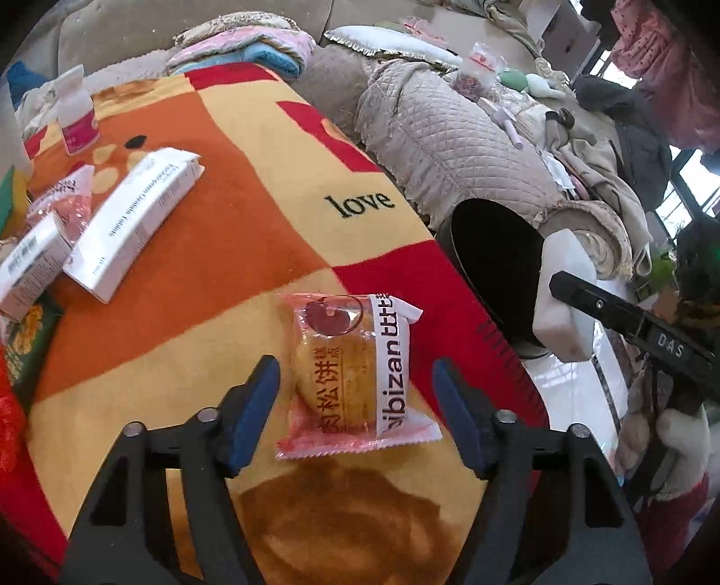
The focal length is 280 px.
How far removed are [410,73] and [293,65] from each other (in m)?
0.47

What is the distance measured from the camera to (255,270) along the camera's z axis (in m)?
0.15

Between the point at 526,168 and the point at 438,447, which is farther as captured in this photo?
the point at 526,168

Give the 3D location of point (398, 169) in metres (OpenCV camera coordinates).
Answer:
(0.157, -0.458, 0.942)

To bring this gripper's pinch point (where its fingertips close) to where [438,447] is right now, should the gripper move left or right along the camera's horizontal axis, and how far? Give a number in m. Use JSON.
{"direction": "right", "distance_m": 0.046}

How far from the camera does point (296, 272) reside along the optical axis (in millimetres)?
158

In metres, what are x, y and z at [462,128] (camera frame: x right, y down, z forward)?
(0.323, -0.503, 0.690)

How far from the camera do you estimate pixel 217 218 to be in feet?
0.54

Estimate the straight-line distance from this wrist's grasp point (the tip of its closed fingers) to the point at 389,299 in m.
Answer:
0.04

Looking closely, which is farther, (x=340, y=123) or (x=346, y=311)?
(x=340, y=123)

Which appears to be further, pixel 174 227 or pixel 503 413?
pixel 174 227

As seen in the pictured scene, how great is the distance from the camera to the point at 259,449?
111 mm

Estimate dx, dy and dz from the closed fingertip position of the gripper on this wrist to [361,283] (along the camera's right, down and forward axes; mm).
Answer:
(3, -41, 39)

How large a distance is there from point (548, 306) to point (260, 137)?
0.27 meters

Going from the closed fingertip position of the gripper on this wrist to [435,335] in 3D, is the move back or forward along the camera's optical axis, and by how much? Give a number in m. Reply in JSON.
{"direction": "forward", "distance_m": 0.037}

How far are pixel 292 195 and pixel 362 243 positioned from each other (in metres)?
0.06

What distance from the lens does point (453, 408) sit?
86 millimetres

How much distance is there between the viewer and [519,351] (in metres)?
0.23

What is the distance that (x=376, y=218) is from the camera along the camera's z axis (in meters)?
0.20

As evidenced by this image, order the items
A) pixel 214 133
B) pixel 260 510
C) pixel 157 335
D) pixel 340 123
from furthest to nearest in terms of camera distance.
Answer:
pixel 340 123, pixel 214 133, pixel 157 335, pixel 260 510

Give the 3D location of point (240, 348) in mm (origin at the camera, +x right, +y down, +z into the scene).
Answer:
(-59, 28, 132)

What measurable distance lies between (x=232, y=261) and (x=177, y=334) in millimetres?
54

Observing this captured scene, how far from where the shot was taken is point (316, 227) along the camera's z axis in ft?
0.60

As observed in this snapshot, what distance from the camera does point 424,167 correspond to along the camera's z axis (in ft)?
2.74

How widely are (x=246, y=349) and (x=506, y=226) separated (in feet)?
1.15

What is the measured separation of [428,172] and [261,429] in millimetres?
908

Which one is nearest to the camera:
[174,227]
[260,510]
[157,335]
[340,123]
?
[260,510]
